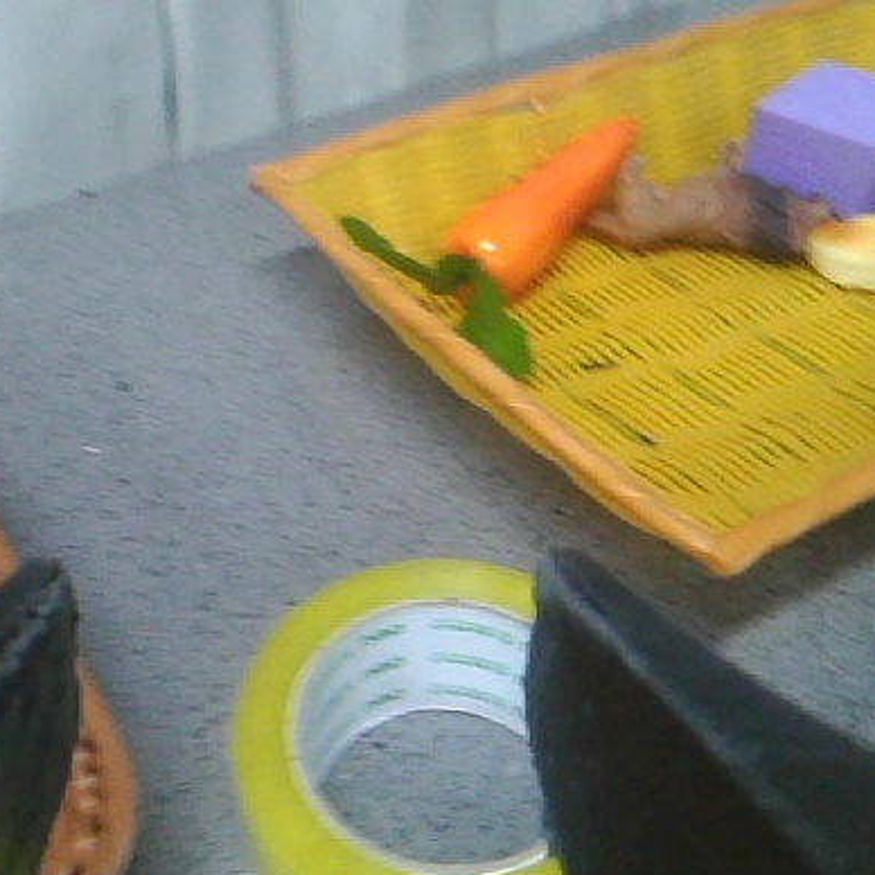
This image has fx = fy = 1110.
Moving forward 20 centimetres along where it's aimed, does the hand stay short of the orange toy carrot seen at <510, 233>?
[1] No
[2] Yes
=> 2
the yellow tape roll seen at <400, 639> less than 10 centimetres from the end effector fingertips
[1] No
[2] Yes
=> 1
By how much, and which way, is the orange toy carrot seen at <510, 233> off to the side of the gripper?
[1] 10 centimetres left
[2] 10 centimetres right
=> 2
